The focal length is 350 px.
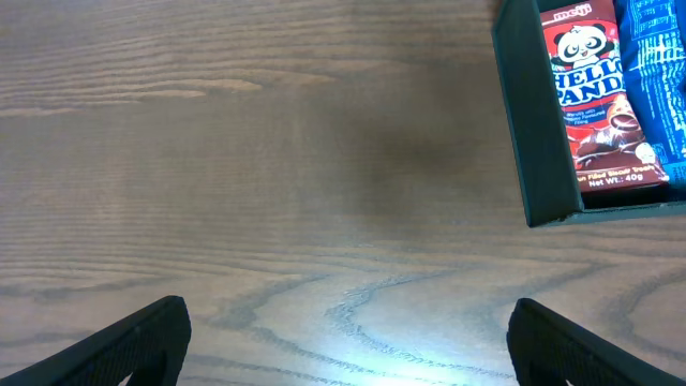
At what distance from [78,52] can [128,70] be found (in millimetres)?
74

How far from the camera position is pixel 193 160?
33.9 cm

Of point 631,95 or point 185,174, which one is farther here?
point 185,174

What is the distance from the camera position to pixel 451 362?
26.8 centimetres

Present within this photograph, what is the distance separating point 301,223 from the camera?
0.31 meters

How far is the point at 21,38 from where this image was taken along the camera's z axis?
0.41 meters

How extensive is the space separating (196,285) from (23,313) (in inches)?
7.34

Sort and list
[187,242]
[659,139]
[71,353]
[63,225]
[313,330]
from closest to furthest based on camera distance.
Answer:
[71,353], [659,139], [313,330], [187,242], [63,225]

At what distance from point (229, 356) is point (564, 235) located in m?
0.29

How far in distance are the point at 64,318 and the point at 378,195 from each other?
32.2 centimetres

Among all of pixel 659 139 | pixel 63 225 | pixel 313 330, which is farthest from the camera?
pixel 63 225

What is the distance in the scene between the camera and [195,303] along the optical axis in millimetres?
311

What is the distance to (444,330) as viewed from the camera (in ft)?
0.90

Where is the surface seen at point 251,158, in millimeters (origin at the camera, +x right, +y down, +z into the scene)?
(-90, -33, 330)

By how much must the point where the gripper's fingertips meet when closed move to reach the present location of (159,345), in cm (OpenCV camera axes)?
(-4.6, 0.4, -0.9)

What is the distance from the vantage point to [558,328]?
0.07 meters

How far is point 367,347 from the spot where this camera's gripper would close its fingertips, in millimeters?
207

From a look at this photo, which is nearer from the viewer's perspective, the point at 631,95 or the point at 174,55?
the point at 631,95

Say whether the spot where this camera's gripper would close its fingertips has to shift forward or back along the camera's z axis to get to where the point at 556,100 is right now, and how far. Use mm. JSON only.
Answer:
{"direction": "forward", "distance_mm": 118}

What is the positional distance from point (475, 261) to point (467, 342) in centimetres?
6.3

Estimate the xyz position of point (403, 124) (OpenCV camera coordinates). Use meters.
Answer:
(0.051, -0.061, 0.311)

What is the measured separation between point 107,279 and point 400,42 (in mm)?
359

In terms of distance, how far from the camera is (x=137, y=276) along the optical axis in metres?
0.33

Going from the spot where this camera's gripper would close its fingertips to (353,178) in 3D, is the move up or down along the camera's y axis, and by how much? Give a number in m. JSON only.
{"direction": "up", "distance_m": 0.047}

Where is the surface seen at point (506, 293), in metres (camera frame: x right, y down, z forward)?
(0.126, 0.078, 0.272)

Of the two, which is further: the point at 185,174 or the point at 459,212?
the point at 185,174

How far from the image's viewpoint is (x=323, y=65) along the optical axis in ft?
1.10
